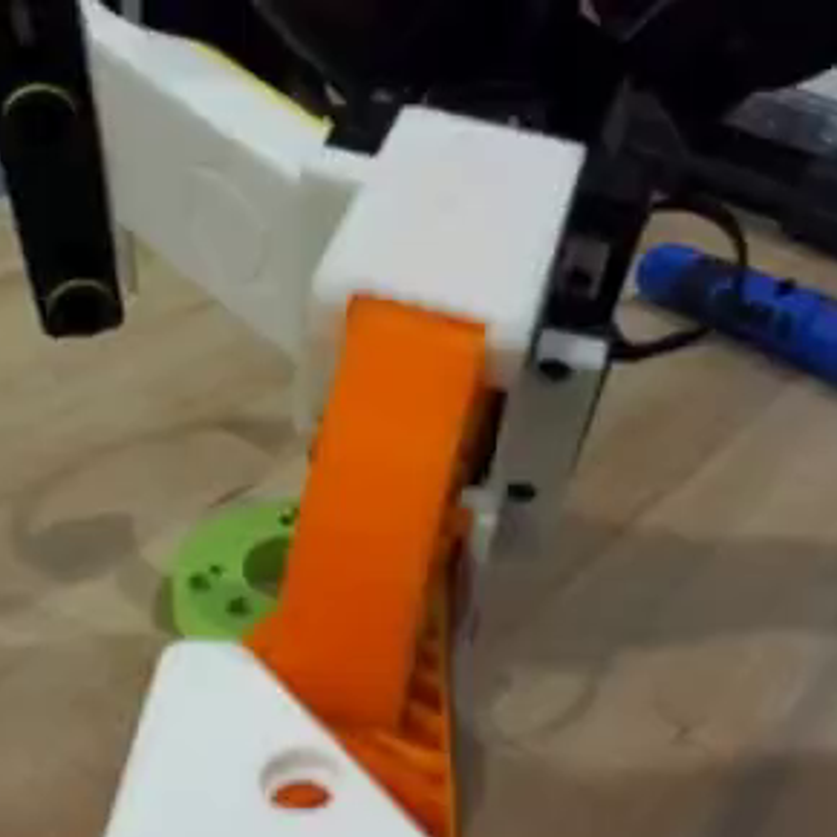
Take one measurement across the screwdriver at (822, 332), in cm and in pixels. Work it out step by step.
True size ≈ 4.1 cm
Opposite edges: (810, 369), (834, 301)
Size in the image = √((834 − 810)² + (369 − 301)²) = 72 px
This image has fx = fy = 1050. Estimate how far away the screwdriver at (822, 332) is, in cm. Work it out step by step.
Depth = focal length × true size / size in the image = 1050 × 4.1 / 72 = 59.8 cm
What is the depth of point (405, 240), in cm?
13.1
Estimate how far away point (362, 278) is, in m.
0.126
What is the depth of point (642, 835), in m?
0.346
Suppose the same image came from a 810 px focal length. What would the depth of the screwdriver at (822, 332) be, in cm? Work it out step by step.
Depth = focal length × true size / size in the image = 810 × 4.1 / 72 = 46.1 cm
